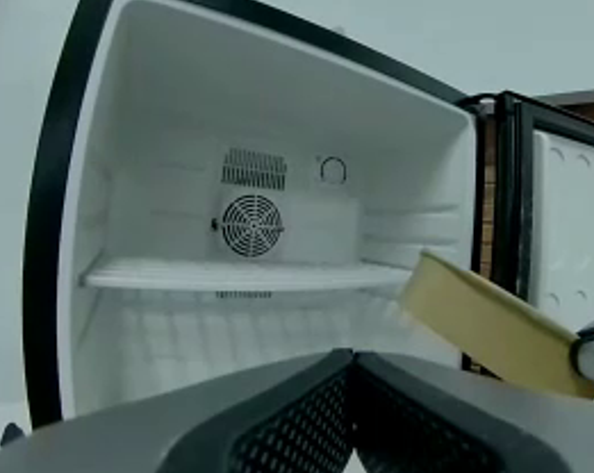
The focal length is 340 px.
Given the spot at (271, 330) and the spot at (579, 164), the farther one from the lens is the spot at (271, 330).
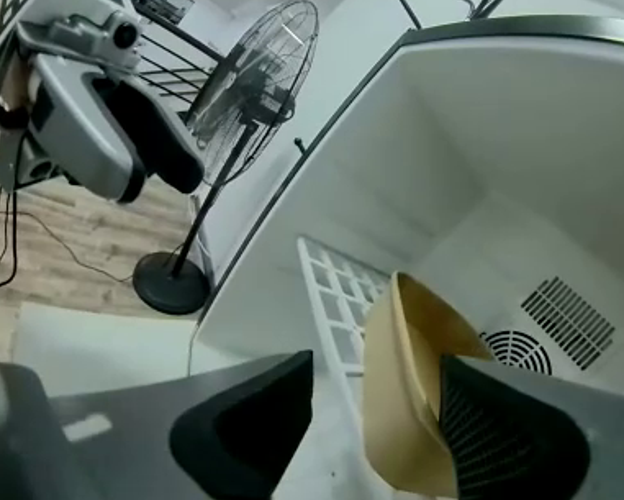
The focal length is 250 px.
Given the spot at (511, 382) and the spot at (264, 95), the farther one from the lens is the spot at (264, 95).
